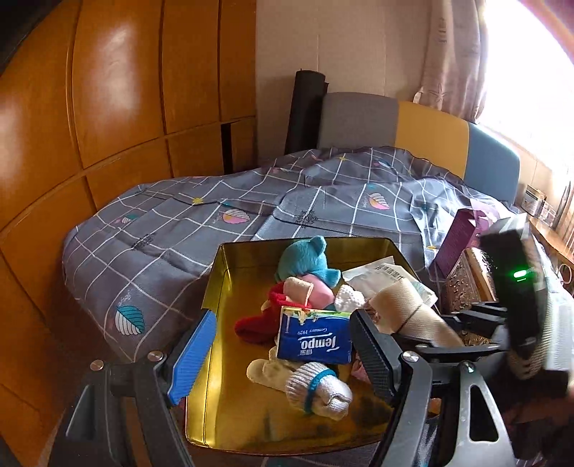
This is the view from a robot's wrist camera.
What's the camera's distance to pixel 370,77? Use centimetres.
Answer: approx. 88.5 cm
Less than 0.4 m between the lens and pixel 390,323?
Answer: yes
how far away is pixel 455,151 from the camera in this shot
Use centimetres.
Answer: approx. 71.6 cm
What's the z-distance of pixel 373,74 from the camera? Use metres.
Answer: approx. 0.864 m
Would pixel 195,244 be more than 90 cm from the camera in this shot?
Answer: no
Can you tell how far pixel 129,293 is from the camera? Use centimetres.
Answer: approx. 29.8 cm
